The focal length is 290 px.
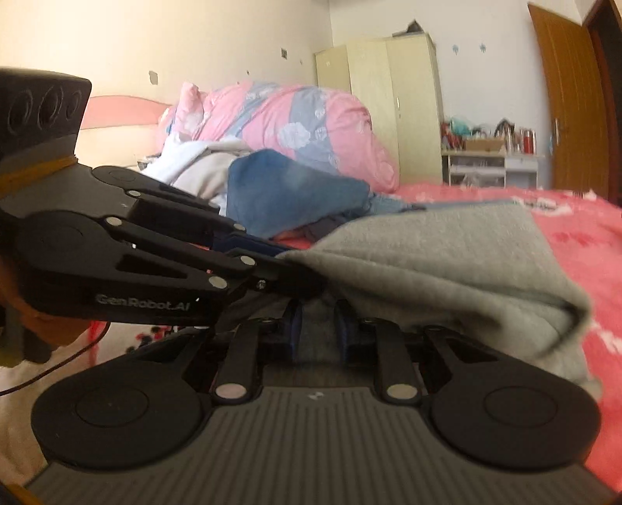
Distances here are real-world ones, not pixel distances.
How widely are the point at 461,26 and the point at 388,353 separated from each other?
3.260m

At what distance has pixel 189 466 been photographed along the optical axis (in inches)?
1.37

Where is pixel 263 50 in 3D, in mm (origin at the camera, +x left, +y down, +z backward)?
(438, -1574, -1927)

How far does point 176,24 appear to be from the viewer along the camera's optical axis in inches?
48.65

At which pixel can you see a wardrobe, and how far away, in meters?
[389,105], 2.363 meters

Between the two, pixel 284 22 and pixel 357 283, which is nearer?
pixel 357 283

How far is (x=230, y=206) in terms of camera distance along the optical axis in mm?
554

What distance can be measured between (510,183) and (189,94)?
239.7cm

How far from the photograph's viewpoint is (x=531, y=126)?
1964 mm

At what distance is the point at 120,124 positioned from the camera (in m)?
1.063

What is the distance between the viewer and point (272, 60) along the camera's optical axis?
203.4 centimetres

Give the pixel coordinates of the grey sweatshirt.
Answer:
(447, 256)

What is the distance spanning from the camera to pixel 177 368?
2.44 inches

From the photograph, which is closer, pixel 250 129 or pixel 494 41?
pixel 250 129

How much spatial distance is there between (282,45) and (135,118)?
160.4 centimetres

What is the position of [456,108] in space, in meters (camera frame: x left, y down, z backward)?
(-1.329, -1.328, -2.355)

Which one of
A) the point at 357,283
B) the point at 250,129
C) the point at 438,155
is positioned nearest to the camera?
the point at 357,283

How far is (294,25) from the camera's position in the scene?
7.184 ft

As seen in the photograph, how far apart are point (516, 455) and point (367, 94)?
9.311ft
